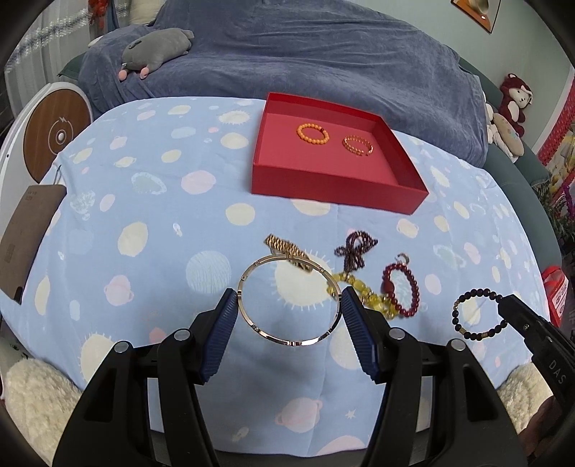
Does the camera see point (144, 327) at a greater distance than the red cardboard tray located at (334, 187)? Nope
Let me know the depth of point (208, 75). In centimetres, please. 69.9 cm
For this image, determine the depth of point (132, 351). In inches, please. 2.4 in
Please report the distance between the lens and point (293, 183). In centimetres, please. 25.5 cm
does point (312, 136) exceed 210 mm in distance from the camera Yep
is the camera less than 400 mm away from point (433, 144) Nope
